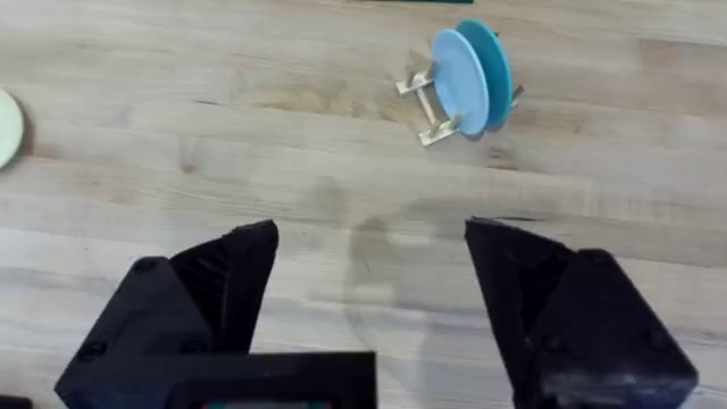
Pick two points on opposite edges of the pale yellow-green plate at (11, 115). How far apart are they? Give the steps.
True size ~ 7.6 cm
Edges: (11, 97), (11, 158)
Size in pixels = 158 - 97 = 61 px
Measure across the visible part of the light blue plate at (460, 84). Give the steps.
True size ~ 11.2 cm
Edges: (448, 28), (471, 134)
Size in pixels = sqrt((471 - 448)**2 + (134 - 28)**2) = 108 px
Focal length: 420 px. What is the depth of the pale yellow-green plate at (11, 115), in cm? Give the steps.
Distance from the camera = focal length * true size / size in pixels = 420 * 7.6 / 61 = 52.3 cm
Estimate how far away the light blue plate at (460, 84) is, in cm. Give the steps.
Distance from the camera = focal length * true size / size in pixels = 420 * 11.2 / 108 = 43.6 cm
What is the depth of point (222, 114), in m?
0.514
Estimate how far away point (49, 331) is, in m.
0.498
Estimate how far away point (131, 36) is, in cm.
52.2
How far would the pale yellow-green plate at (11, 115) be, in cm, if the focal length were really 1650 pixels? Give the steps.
Distance from the camera = focal length * true size / size in pixels = 1650 * 7.6 / 61 = 205.6 cm
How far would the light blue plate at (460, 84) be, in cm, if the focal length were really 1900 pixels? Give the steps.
Distance from the camera = focal length * true size / size in pixels = 1900 * 11.2 / 108 = 197.0 cm
